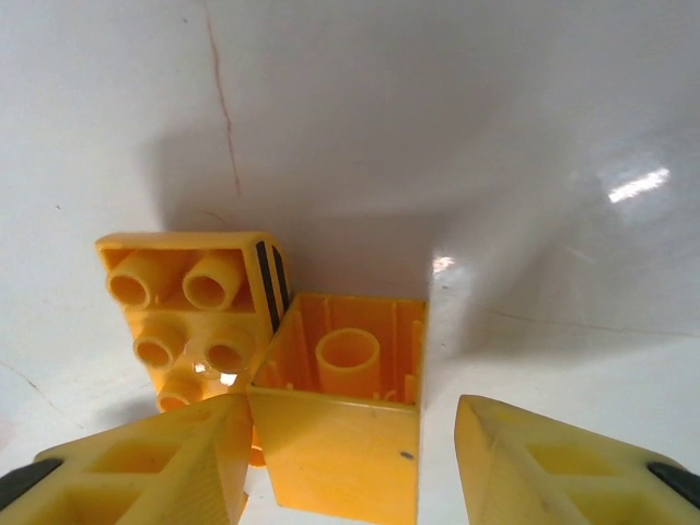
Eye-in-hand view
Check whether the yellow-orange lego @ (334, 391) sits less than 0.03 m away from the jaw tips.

Yes

